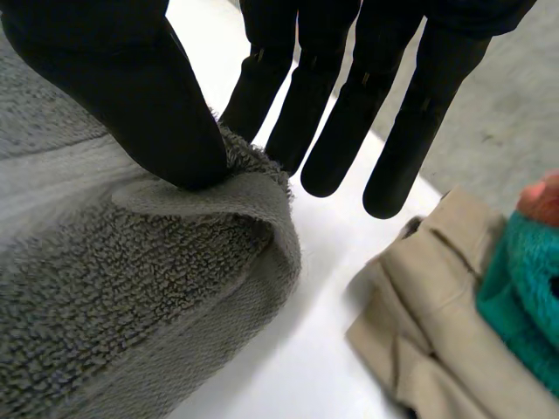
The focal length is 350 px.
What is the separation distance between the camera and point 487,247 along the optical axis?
22.2cm

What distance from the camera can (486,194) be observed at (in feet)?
1.709

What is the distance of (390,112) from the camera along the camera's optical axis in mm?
569

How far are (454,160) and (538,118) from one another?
0.381ft

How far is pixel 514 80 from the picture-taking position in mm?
465

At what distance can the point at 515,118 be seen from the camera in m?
0.475

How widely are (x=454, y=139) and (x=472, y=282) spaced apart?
401 mm

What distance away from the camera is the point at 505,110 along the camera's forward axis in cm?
47.9

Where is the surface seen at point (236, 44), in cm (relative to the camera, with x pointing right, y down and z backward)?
(-5.7, -22.8, -48.4)

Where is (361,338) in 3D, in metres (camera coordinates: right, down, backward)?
(0.051, 0.079, -0.205)

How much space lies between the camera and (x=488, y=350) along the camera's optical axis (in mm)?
169

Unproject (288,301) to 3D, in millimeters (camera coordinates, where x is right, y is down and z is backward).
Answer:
(7, 57, -208)

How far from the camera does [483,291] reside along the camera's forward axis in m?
0.185

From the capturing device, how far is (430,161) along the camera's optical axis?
558mm

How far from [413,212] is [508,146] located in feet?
0.607

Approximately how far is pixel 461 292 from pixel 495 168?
40.7 centimetres
